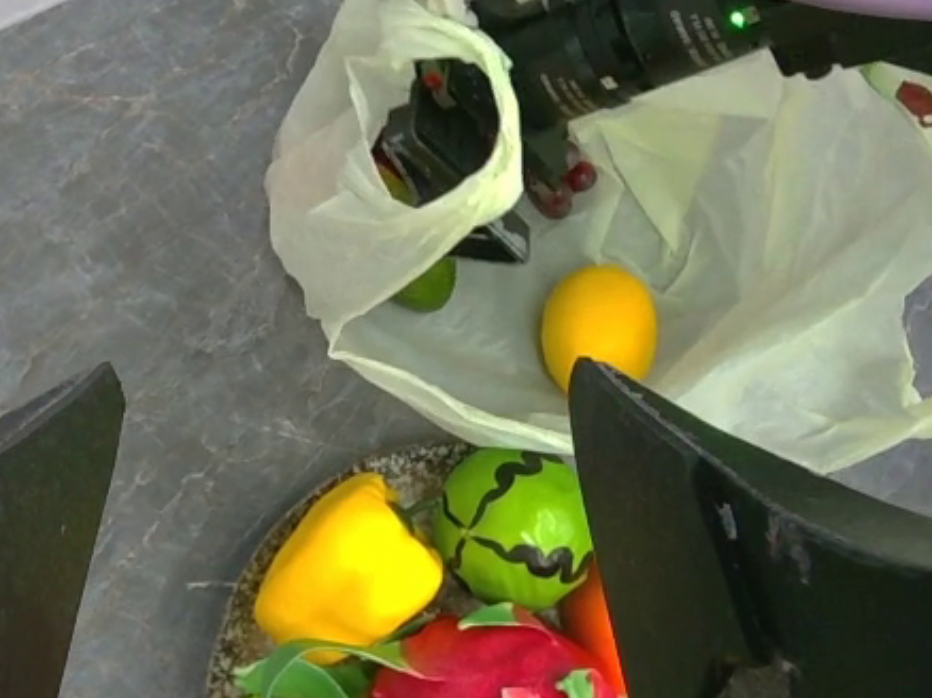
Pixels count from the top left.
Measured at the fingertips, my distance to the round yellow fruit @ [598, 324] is 14 inches.
